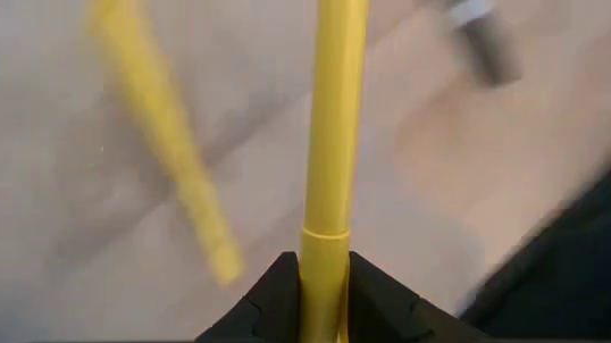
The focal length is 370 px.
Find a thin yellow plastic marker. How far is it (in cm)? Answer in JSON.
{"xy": [332, 170], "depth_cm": 8.4}
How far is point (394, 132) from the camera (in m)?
0.217
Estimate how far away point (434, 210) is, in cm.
24.7
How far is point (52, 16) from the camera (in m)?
0.143
